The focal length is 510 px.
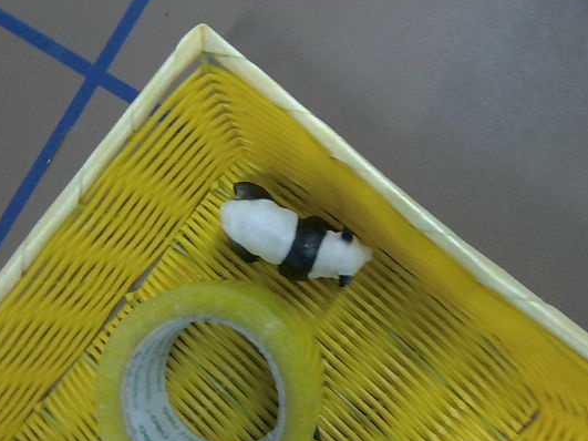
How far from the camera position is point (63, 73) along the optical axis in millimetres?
342

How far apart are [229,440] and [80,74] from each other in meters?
0.251

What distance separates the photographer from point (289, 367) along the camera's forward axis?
0.247 m

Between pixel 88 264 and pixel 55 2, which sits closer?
pixel 88 264

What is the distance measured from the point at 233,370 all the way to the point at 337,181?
0.132m

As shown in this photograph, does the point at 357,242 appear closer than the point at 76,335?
Yes

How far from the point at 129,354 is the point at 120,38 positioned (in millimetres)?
206

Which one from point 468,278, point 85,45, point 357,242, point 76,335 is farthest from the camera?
point 85,45

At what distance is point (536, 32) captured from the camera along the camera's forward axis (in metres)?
0.304

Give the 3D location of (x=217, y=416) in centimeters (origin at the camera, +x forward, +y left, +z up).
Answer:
(30.3, 4.5, -11.6)

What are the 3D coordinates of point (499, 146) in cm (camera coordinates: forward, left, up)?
(30.1, -12.2, 4.4)

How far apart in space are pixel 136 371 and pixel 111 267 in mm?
64

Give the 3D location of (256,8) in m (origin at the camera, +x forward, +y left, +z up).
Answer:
(0.329, 0.024, 0.136)

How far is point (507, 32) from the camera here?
307mm

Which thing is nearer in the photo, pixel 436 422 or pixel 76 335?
pixel 436 422

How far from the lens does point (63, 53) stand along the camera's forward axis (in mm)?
343

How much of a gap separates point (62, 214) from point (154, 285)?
0.247 feet

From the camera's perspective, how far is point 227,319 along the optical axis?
254 mm

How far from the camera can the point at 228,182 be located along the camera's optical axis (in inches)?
12.35

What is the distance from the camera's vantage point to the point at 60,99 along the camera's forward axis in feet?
1.118

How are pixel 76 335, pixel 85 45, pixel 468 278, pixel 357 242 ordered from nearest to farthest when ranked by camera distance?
pixel 468 278 < pixel 357 242 < pixel 76 335 < pixel 85 45

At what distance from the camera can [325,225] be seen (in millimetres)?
278

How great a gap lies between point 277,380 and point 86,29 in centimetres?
26.1
